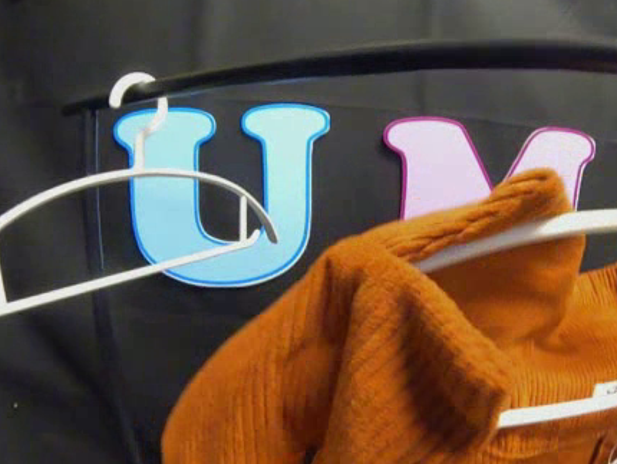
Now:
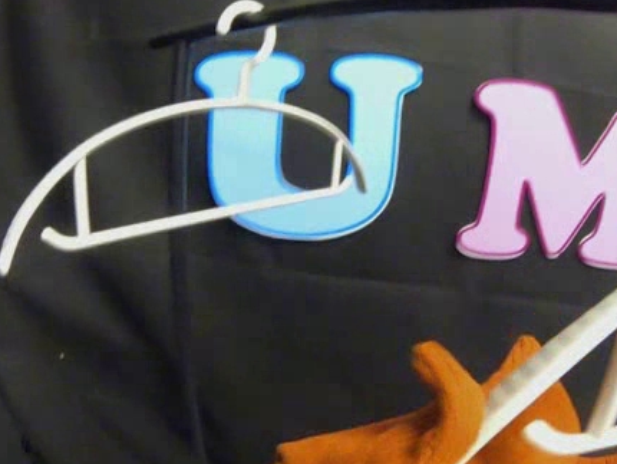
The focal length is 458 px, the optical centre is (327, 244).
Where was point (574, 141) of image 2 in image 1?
[485, 171]
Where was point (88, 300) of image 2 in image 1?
[32, 352]
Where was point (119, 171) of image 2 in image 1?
[46, 230]
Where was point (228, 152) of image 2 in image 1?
[151, 206]
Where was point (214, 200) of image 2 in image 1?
[139, 254]
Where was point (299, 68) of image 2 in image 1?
[210, 121]
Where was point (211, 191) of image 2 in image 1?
[136, 244]
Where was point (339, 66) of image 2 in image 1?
[249, 117]
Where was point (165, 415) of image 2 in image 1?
[118, 458]
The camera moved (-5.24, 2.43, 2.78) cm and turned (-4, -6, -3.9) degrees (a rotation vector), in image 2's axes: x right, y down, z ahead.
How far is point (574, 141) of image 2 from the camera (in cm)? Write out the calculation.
Match in image 1: (485, 171)
Lens distortion: too large to triangulate
Depth ≈ 61.4 cm
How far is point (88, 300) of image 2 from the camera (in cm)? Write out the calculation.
Match in image 1: (32, 352)
Lens distortion: too large to triangulate
Depth ≈ 78.2 cm
